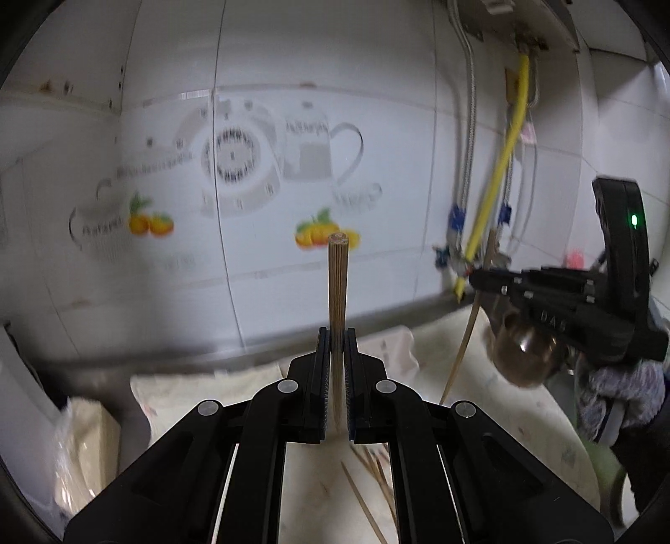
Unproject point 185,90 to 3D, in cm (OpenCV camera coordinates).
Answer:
(-17.6, -20.8, 20.4)

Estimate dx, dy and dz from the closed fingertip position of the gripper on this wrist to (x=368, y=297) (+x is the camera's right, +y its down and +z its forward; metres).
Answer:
(0.053, 0.012, 0.314)

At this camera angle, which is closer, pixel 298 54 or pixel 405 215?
pixel 298 54

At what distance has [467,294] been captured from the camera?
1.746 feet

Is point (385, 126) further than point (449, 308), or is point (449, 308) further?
point (449, 308)

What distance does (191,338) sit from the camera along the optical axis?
342 mm

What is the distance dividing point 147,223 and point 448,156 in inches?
18.36

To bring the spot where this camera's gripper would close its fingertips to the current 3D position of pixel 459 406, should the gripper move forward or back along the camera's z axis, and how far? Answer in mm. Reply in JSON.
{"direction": "back", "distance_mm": 69}

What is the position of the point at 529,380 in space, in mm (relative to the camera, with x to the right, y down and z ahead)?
(378, 217, 371)

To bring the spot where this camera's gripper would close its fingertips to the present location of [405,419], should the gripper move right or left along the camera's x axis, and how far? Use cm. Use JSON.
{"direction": "right", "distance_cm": 1.9}

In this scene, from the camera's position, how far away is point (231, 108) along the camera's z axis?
239mm

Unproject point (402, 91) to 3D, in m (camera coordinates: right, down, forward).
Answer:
(0.096, -0.263, 0.305)

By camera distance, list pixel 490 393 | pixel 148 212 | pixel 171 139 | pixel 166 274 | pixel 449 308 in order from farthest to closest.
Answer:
1. pixel 449 308
2. pixel 490 393
3. pixel 166 274
4. pixel 148 212
5. pixel 171 139

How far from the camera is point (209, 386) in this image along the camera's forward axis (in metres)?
0.326

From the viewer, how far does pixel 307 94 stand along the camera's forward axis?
265 mm

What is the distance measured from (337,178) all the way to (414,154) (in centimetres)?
13.5

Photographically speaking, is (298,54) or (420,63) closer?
(298,54)

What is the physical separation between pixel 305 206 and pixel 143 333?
0.313m

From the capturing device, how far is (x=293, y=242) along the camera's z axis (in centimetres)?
34.7

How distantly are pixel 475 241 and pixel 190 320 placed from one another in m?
0.533

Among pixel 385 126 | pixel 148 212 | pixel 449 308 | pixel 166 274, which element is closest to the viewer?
pixel 148 212

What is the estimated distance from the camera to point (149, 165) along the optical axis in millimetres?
225

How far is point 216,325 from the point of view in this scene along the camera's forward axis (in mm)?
352

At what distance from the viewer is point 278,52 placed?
0.224 meters

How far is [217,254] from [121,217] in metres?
0.145

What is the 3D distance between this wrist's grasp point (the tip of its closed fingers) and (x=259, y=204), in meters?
0.232

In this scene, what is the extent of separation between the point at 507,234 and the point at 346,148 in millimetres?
481
